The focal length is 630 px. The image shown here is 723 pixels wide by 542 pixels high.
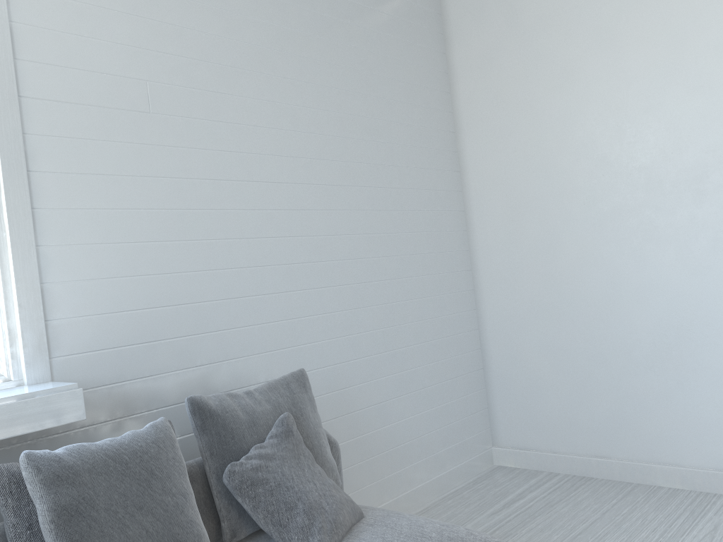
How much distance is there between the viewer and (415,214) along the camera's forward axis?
4240 millimetres

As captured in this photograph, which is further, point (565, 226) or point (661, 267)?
point (565, 226)

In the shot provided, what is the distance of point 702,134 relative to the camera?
356 centimetres

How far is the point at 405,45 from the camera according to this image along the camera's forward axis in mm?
4324

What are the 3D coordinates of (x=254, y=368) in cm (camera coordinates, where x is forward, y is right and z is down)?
(316, -54, 44)

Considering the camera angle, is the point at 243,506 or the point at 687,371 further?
the point at 687,371

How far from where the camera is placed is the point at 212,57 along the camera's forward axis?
3139 millimetres

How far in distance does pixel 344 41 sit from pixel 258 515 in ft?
9.31

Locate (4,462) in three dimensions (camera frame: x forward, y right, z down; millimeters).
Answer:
(2307, -1316, 665)

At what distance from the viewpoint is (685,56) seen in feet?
11.8

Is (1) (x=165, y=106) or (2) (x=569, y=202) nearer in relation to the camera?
(1) (x=165, y=106)

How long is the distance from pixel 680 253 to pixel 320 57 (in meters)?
2.42

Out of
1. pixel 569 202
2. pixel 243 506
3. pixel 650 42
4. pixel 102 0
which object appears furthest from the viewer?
pixel 569 202

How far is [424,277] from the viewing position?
426cm

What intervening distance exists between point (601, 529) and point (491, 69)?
305cm

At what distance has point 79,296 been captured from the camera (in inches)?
101

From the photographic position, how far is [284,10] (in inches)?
139

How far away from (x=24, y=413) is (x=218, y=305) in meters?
1.09

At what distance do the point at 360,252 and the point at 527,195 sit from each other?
1.33 m

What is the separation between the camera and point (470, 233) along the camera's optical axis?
183 inches

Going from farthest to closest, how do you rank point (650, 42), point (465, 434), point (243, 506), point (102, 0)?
point (465, 434) → point (650, 42) → point (102, 0) → point (243, 506)

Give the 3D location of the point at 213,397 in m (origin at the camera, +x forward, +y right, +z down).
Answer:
(2.55, -0.60, 0.47)

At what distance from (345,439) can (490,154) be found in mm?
2272
